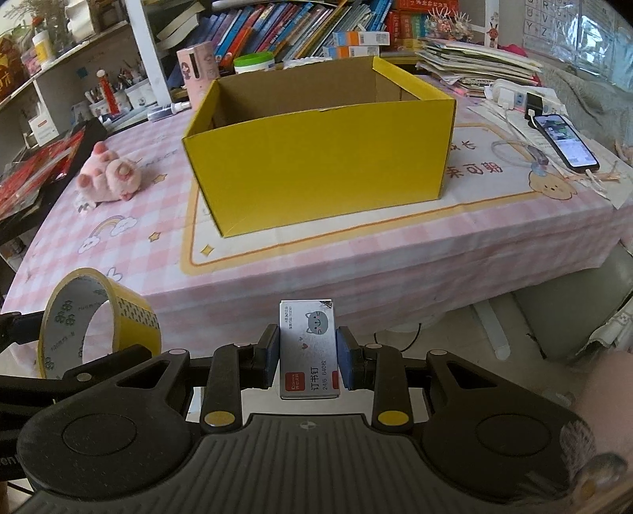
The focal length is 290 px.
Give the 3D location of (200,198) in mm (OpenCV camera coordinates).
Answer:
(-135, -83, 361)

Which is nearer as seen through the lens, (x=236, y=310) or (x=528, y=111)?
(x=236, y=310)

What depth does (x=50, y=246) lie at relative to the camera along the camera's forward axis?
0.36 meters

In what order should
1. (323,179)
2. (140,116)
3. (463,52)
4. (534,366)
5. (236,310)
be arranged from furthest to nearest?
(534,366)
(140,116)
(463,52)
(236,310)
(323,179)

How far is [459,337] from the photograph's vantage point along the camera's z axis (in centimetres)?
95.3

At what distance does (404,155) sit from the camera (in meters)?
0.26

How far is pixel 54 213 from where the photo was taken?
1.407ft

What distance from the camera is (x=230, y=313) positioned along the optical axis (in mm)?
298

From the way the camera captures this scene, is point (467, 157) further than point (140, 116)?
No

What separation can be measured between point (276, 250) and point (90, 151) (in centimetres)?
68.1

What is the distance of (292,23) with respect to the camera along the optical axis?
23.56 inches

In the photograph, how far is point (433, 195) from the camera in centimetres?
30.1

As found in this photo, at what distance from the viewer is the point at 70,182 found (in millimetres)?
510

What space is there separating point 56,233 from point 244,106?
38.5 centimetres

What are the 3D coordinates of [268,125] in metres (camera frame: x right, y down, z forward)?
(-0.029, -0.109, 0.216)

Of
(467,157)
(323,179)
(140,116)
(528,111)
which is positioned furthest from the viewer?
(140,116)

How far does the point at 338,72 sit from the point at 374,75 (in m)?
0.06

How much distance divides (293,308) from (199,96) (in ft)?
2.10

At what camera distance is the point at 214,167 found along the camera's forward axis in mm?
239

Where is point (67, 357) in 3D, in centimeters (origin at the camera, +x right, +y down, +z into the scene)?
(-16.5, 6.6, 14.8)

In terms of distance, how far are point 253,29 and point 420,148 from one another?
0.67 meters

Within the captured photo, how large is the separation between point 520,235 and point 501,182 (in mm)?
80
